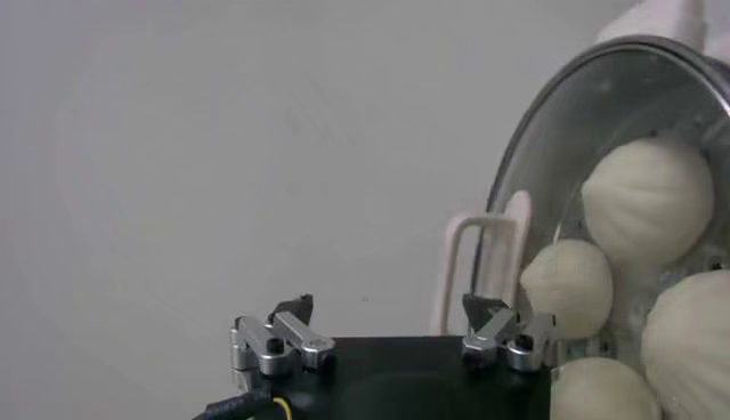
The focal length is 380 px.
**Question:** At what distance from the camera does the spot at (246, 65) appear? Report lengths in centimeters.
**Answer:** 52

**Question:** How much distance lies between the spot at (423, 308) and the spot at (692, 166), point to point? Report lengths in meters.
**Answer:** 0.38

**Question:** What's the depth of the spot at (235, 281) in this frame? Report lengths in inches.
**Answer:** 21

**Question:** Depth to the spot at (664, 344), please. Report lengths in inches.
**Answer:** 6

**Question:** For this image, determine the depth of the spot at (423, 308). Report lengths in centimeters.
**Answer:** 53

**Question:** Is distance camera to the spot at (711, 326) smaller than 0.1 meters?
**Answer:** No.

